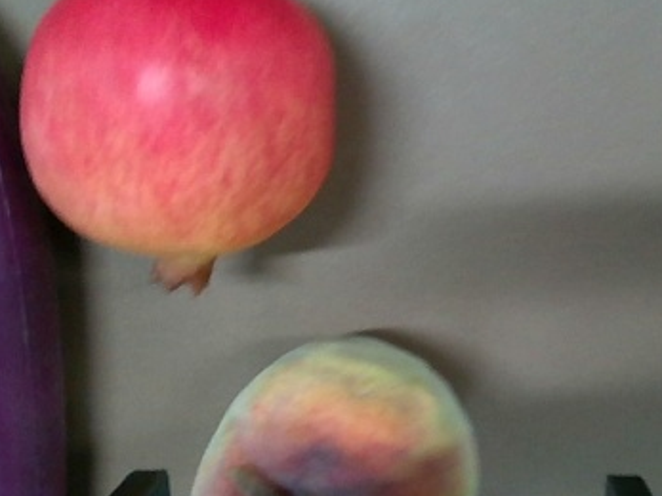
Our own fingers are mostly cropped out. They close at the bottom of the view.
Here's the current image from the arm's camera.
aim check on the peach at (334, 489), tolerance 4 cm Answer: yes
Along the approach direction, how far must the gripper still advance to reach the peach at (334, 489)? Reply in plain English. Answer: Measured along the approach axis, the fingertips are short of the peach at (334, 489) by 1.6 cm.
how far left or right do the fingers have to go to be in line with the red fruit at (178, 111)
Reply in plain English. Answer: Measured left/right from the fingertips, the red fruit at (178, 111) sits 4.5 cm left.
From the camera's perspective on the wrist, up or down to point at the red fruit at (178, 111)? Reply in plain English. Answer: To point straight at the red fruit at (178, 111), the robot's hand shifts in its camera picture up.
